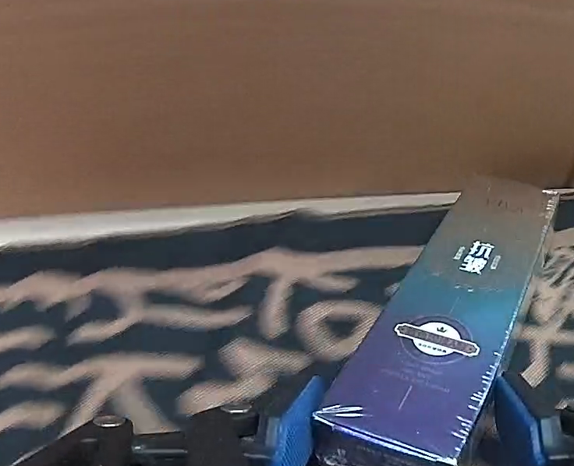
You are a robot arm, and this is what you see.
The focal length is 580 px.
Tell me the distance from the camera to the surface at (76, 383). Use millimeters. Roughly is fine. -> Around 169 mm.
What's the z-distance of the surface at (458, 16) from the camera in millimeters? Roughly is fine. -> Around 210 mm.
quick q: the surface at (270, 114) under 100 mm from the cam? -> No.
